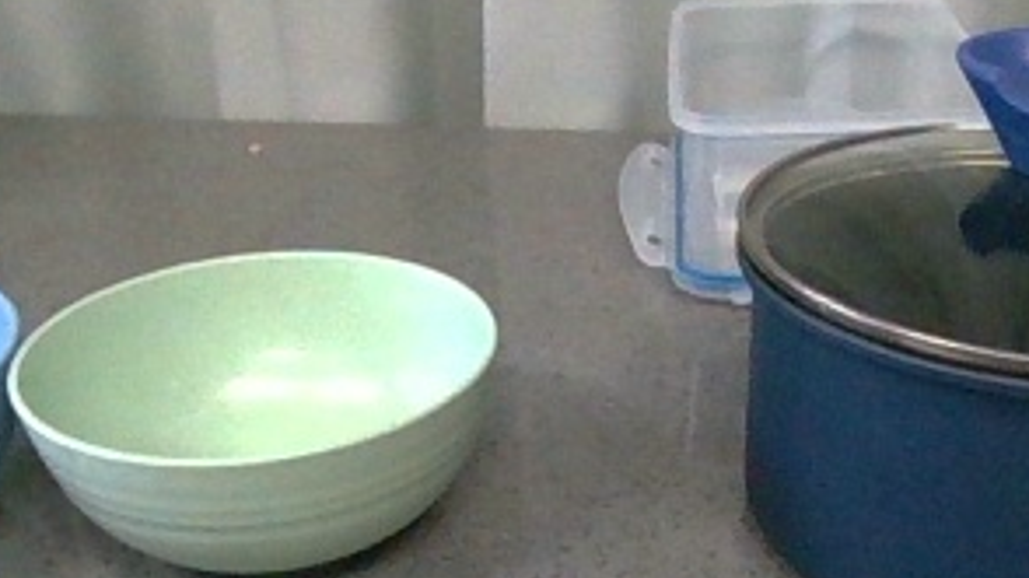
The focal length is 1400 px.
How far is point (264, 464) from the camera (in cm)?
34.0
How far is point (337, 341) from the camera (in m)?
0.46
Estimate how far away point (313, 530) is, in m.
0.36
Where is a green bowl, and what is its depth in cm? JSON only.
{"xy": [250, 415], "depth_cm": 44.7}
